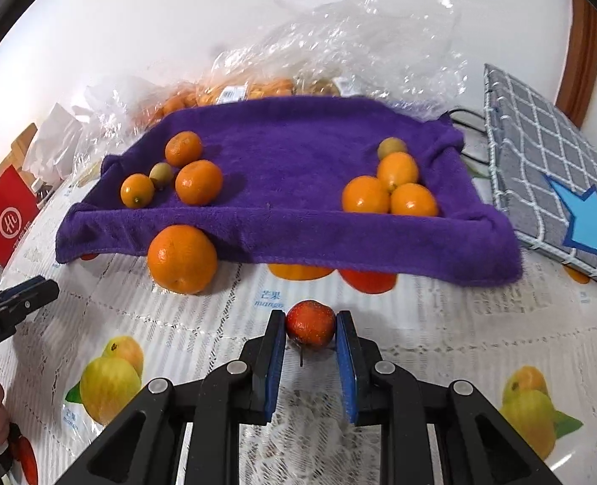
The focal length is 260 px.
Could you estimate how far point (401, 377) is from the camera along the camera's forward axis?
69 millimetres

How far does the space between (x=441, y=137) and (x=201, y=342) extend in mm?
237

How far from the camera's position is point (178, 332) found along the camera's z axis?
137 mm

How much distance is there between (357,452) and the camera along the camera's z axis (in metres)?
0.087

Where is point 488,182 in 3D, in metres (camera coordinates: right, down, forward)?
(0.190, -0.063, 0.205)

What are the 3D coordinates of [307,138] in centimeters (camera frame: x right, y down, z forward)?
(0.9, -10.9, 25.8)

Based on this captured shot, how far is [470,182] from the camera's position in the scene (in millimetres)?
149

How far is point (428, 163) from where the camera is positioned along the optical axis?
0.652ft

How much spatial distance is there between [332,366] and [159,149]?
0.302m

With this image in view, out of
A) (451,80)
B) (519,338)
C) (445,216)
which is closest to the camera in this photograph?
(519,338)

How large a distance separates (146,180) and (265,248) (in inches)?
5.67

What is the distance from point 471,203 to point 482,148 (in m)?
0.185

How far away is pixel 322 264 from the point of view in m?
0.155

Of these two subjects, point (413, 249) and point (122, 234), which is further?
point (122, 234)

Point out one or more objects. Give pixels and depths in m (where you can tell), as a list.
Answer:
- small red fruit (310, 323): 0.109 m
- blue star (558, 185)
- purple towel (297, 155): 0.236 m
- red paper bag (4, 219)
- big orange (182, 259): 0.130 m

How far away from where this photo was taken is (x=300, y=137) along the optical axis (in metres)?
0.263

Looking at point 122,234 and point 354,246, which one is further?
point 122,234

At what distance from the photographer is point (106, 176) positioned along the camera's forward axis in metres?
0.209
